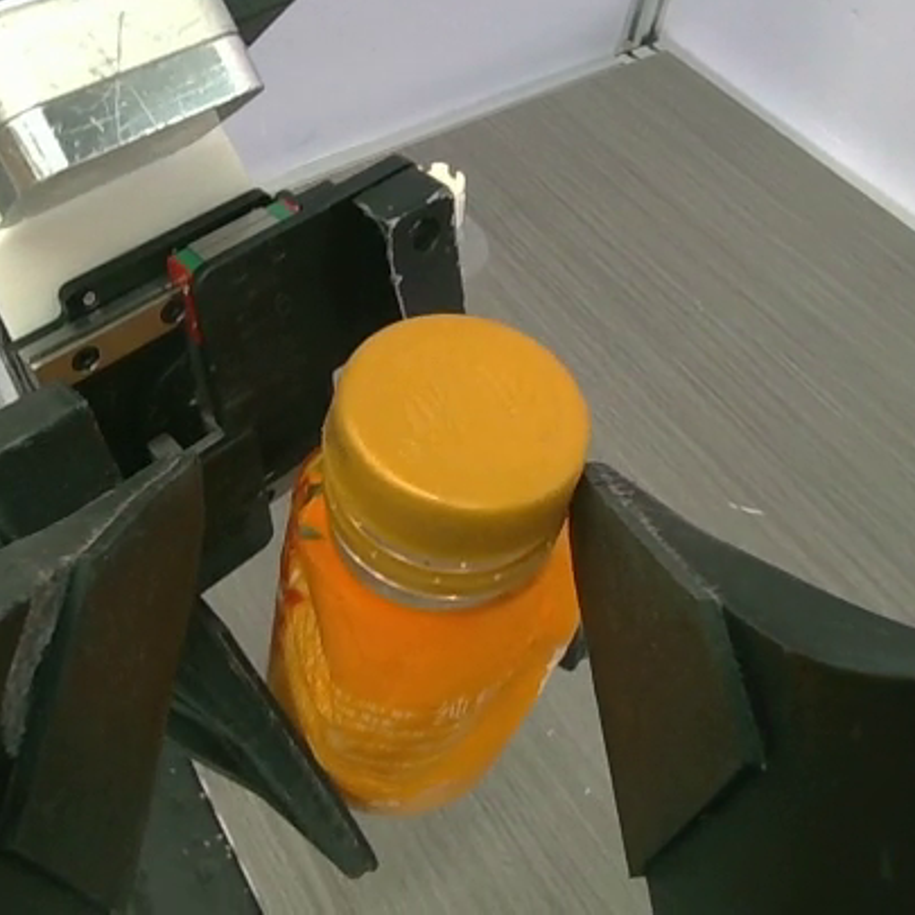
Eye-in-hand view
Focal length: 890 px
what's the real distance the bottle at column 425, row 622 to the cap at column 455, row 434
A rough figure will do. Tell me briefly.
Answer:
Looks like 0.03 m.
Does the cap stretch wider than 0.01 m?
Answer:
yes
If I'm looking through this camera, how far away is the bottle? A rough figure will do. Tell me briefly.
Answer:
Somewhere near 0.14 m.
